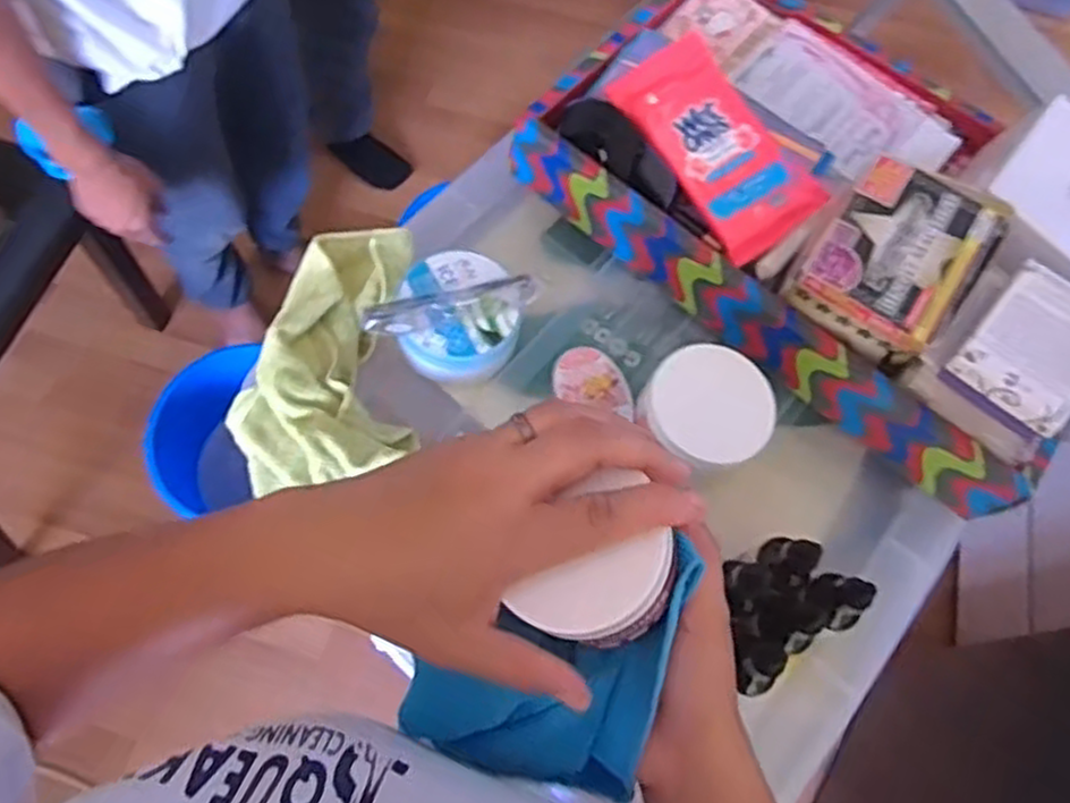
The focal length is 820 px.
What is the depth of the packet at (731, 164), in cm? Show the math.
Edges: (646, 55), (787, 239)
True size ~ 18.8 cm
Size in the image = sqrt((787 - 646)**2 + (239 - 55)**2) = 232 px
Distance = focal length * true size / size in the image = 820 * 18.8 / 232 = 66.4 cm
